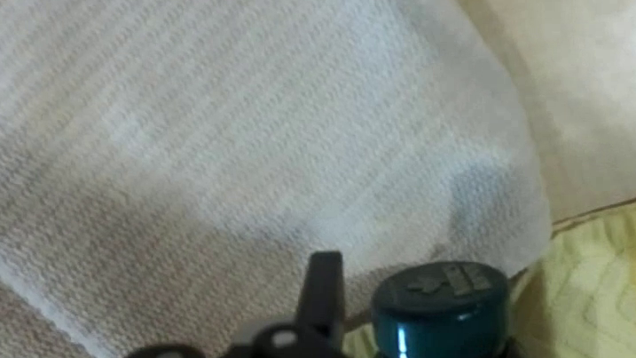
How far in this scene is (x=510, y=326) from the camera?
0.192 metres

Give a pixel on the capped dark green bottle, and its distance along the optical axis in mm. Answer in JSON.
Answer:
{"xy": [446, 336], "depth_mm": 184}

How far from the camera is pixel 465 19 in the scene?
214 mm

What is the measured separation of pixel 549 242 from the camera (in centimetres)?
22.0

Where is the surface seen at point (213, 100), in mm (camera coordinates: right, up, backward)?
(-35, 27, -232)

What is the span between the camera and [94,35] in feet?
0.768

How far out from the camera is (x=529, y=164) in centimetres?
21.4

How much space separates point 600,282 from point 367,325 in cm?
8.6

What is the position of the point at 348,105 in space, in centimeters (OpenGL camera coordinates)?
(1.1, 2.5, -22.5)

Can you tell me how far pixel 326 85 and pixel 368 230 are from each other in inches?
2.05

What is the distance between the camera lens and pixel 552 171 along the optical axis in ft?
0.735

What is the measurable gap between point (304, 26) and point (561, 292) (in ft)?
0.428

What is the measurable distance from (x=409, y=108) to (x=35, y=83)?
0.126 meters

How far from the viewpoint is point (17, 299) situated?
239mm

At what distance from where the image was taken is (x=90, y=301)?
9.20 inches
